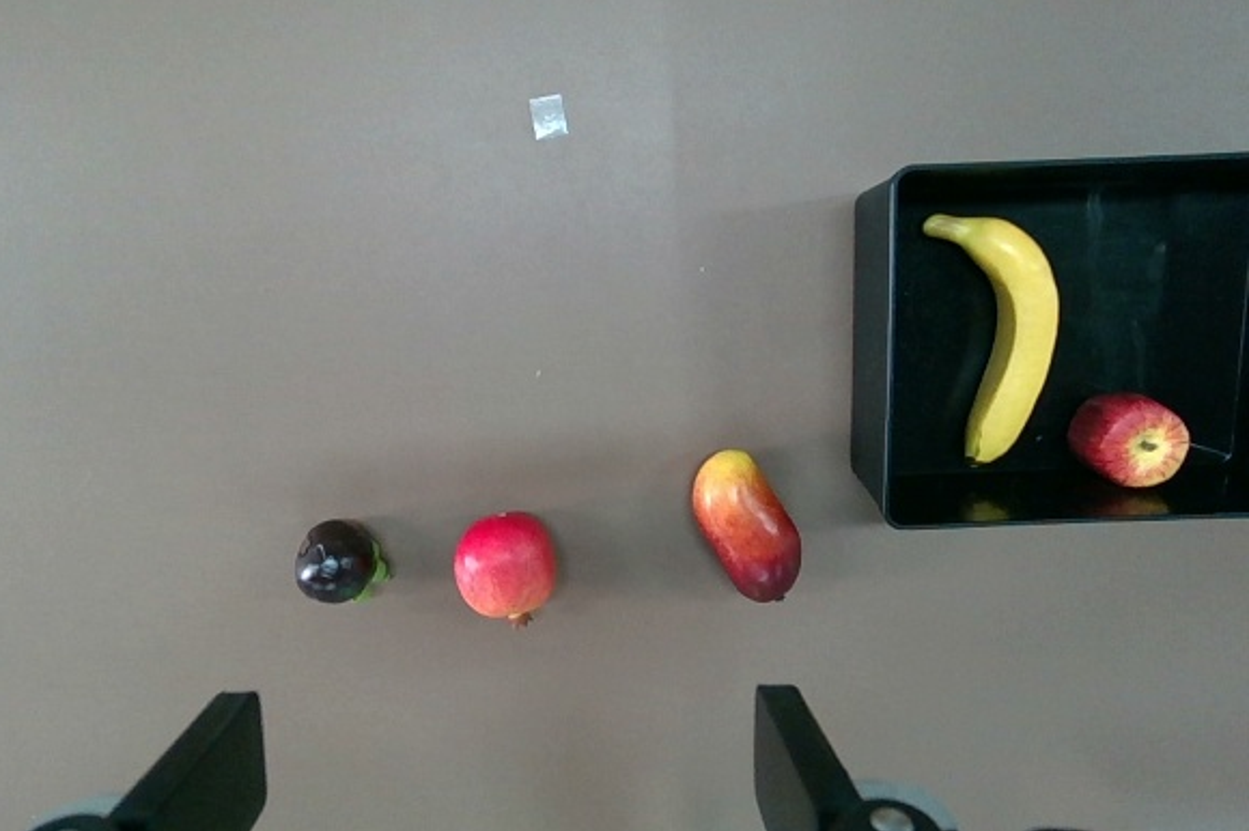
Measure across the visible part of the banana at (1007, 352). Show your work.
True span ≈ 15.9 cm
Edges: (983, 218), (1021, 430)
Span in the image = √((1021 − 983)² + (430 − 218)²) = 215 px
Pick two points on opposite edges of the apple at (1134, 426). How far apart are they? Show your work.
True span ≈ 6.6 cm
Edges: (1108, 479), (1149, 396)
Span in the image = √((1149 − 1108)² + (479 − 396)²) = 93 px
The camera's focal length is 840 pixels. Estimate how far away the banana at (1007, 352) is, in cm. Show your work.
Distance = focal length × true span / span in the image = 840 × 15.9 / 215 = 62.1 cm
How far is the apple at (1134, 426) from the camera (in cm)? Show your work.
Distance = focal length × true span / span in the image = 840 × 6.6 / 93 = 59.6 cm
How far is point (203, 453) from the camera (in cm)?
66.3
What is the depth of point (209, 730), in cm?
13.2
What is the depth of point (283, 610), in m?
0.685
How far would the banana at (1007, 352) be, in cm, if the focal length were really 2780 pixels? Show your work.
Distance = focal length × true span / span in the image = 2780 × 15.9 / 215 = 205.6 cm
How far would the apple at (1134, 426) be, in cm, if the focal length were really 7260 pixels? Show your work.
Distance = focal length × true span / span in the image = 7260 × 6.6 / 93 = 515.2 cm
